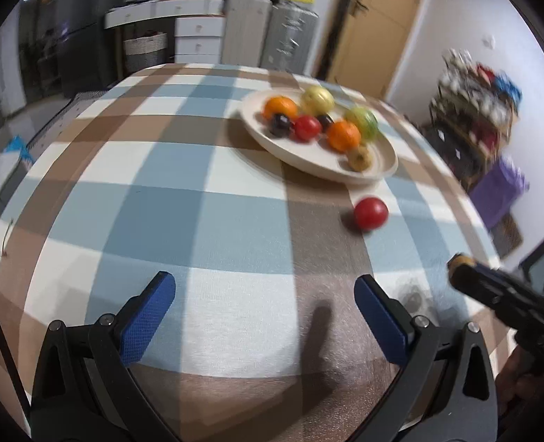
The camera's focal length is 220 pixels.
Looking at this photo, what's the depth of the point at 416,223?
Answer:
200 millimeters.
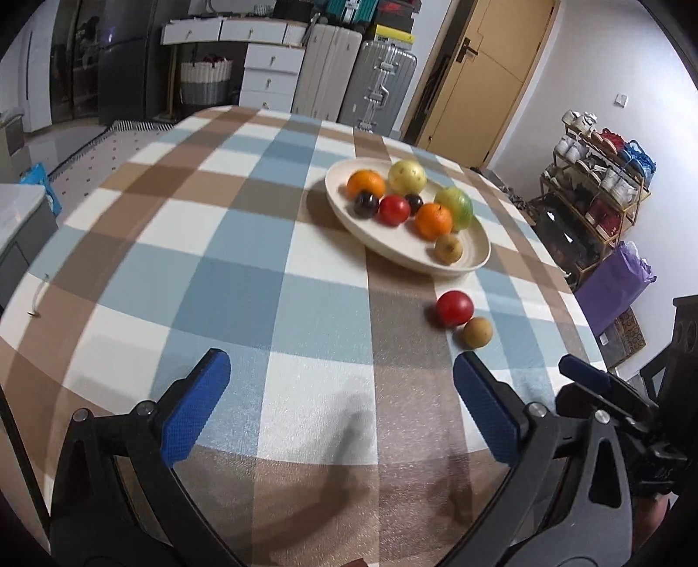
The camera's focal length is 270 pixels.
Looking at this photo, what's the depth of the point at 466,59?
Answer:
1341 millimeters.
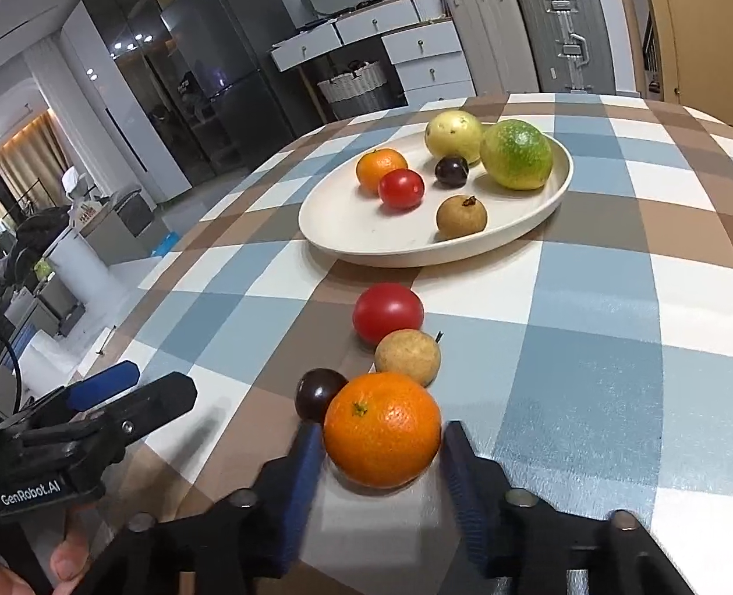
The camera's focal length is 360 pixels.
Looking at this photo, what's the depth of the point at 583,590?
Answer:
67 millimeters.
